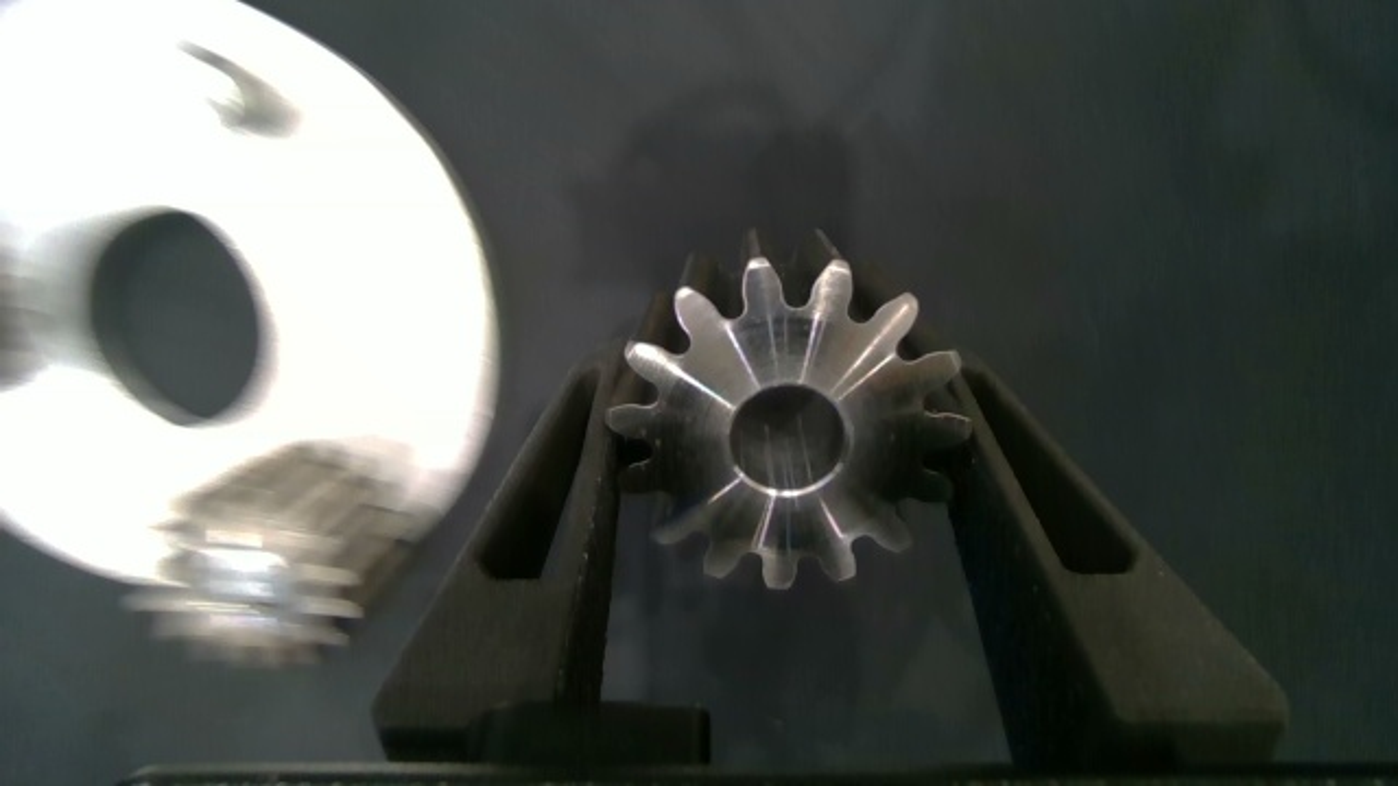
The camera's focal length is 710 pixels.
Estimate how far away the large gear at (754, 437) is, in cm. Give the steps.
True size ≈ 4.7 cm
Opposite edges: (636, 488), (955, 351)
Size in the image = √((955 − 636)² + (488 − 351)²) = 347 px
Distance from the camera = focal length × true size / size in the image = 710 × 4.7 / 347 = 9.6 cm
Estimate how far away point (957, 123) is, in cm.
15.3
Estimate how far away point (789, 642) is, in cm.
18.7
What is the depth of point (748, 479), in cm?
9.5
